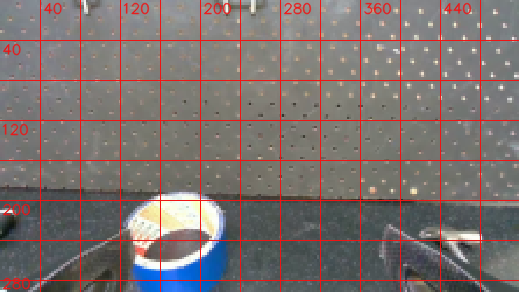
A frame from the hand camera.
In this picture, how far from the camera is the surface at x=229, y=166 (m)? 0.330m or so.
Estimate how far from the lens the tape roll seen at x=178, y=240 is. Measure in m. The tape roll seen at x=178, y=240 sits about 0.279m away.
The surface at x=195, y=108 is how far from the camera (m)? Approximately 0.310m.
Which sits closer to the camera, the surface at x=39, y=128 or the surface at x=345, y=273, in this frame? the surface at x=345, y=273
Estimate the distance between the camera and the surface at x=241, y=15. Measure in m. It's about 0.276m away.
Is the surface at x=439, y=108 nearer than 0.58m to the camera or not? yes
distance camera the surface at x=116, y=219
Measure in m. About 0.307m from the camera.
